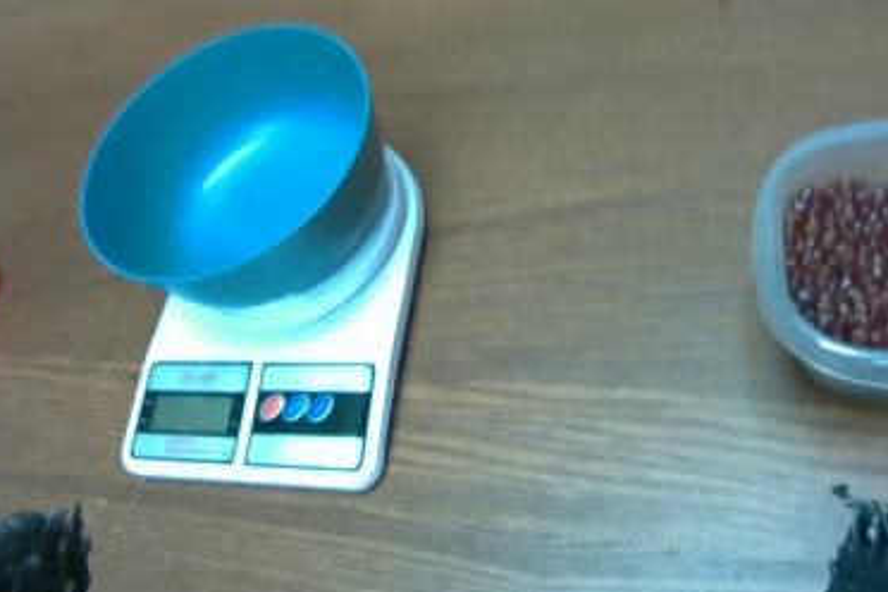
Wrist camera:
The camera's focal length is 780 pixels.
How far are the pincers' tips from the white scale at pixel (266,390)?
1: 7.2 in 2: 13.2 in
2
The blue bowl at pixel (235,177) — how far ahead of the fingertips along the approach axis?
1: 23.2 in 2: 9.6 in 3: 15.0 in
3
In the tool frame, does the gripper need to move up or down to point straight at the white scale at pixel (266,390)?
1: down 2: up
1
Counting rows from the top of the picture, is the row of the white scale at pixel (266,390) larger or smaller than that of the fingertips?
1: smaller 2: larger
1
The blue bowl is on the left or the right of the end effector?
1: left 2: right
1
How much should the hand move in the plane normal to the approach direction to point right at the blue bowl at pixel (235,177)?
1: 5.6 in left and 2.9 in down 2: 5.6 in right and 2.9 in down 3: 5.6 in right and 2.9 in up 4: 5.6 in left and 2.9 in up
1
